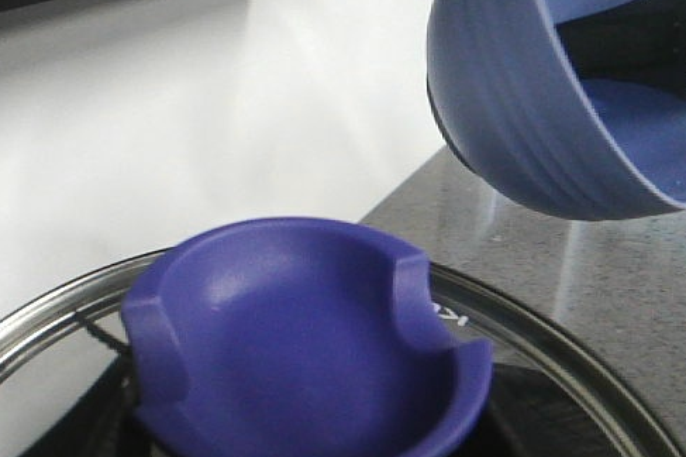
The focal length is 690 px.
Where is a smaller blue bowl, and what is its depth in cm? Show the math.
Pixel: (306, 375)
Endpoints: (135, 358), (490, 358)
Apparent span = 490 - 135 = 355 px
Real span ≈ 5.2 cm
Depth = focal length * real span / apparent span = 690 * 5.2 / 355 = 10.1 cm
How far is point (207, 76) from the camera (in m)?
0.452
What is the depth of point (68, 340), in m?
0.231
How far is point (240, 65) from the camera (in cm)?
47.8
